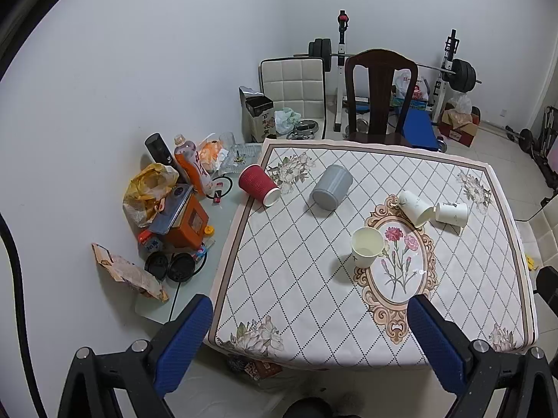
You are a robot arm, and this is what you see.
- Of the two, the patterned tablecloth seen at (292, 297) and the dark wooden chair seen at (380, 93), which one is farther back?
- The dark wooden chair.
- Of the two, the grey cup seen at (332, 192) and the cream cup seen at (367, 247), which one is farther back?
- The grey cup.
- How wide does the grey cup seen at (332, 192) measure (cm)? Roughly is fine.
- Roughly 8 cm.
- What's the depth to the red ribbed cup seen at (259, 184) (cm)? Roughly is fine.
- Roughly 63 cm.
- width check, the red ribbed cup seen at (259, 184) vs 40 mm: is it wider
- Yes.
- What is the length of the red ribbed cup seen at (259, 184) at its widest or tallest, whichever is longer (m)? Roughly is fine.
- Roughly 0.13 m.
